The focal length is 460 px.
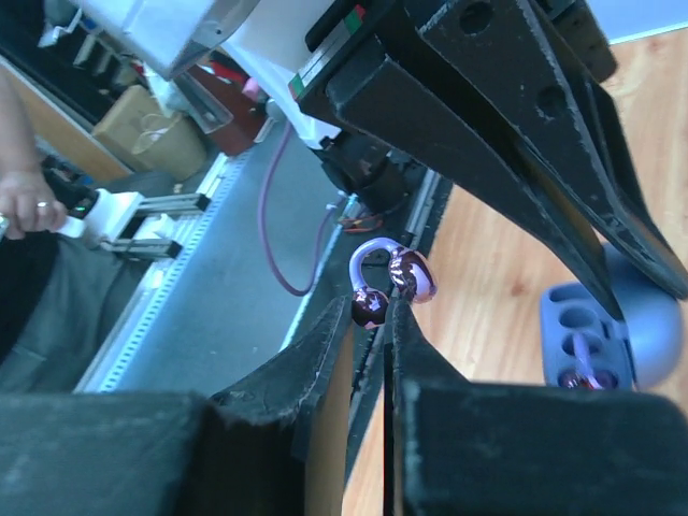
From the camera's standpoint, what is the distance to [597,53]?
0.14 meters

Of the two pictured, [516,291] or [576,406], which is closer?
[576,406]

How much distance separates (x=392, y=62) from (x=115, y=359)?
855 millimetres

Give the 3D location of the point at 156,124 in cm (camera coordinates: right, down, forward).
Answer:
(-133.1, -95.9, 340.6)

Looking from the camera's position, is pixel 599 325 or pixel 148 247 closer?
pixel 599 325

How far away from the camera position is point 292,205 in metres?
0.76

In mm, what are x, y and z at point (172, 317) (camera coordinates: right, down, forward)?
(-283, 99, 794)

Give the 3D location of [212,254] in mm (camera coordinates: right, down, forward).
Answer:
(-228, -7, 830)

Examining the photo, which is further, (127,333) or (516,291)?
(127,333)

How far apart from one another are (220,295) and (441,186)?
0.39 m

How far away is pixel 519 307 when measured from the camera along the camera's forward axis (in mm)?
431

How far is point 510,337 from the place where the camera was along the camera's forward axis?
420 millimetres

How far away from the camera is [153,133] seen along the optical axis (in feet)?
10.87

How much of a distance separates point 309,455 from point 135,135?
3928mm

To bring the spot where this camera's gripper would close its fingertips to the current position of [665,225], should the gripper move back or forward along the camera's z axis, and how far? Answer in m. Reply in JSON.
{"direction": "forward", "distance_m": 0.236}

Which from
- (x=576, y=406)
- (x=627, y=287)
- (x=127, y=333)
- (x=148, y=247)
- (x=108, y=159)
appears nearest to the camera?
(x=576, y=406)

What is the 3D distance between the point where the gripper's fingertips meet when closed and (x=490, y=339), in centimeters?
31.8

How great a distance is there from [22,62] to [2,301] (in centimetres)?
396.7

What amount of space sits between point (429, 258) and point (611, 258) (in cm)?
38.8

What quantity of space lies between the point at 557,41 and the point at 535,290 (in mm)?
344

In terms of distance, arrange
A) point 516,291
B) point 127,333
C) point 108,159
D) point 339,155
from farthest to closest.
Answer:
point 108,159 > point 127,333 > point 339,155 > point 516,291

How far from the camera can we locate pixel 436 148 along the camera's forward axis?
12.5 centimetres

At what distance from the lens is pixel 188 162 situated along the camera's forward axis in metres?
3.35

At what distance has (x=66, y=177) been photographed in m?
1.06

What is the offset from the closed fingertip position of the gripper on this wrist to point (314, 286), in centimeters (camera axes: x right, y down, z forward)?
(-4.4, 2.1, 46.9)

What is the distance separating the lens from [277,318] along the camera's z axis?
2.065 ft

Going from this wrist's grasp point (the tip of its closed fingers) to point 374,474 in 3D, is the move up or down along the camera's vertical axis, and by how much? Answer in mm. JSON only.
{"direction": "down", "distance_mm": 185}
